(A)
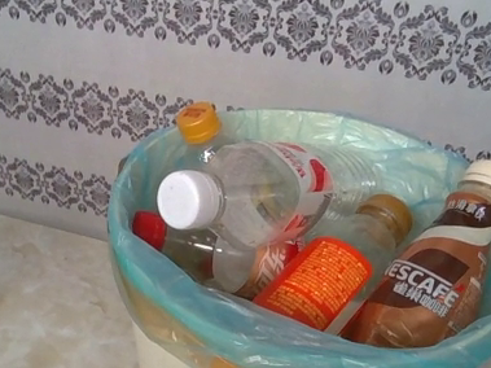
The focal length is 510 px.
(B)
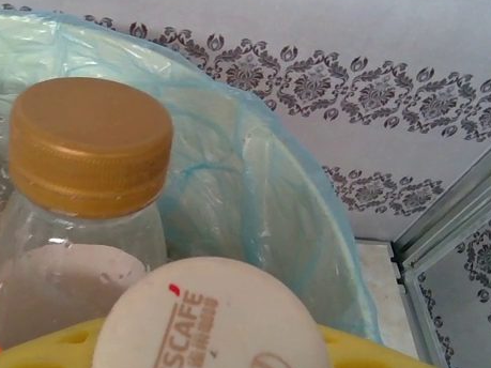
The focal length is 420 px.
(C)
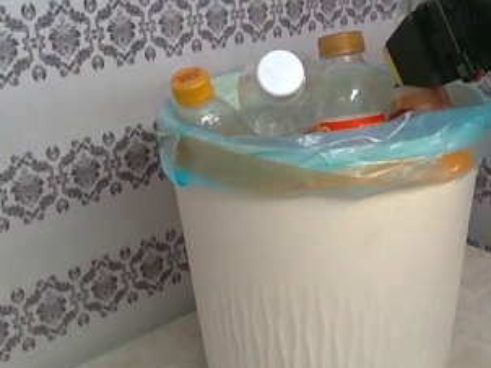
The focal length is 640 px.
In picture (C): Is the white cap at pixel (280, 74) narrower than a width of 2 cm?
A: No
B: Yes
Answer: A: No
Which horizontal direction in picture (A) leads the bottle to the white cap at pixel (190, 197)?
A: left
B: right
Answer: A: left
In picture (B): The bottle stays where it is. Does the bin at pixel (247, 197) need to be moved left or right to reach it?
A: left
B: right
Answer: A: left
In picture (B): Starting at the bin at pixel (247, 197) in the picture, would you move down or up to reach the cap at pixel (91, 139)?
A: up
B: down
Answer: A: up
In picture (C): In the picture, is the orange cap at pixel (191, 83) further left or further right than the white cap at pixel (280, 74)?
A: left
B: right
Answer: A: left
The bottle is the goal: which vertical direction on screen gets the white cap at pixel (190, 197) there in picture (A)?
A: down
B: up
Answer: A: down
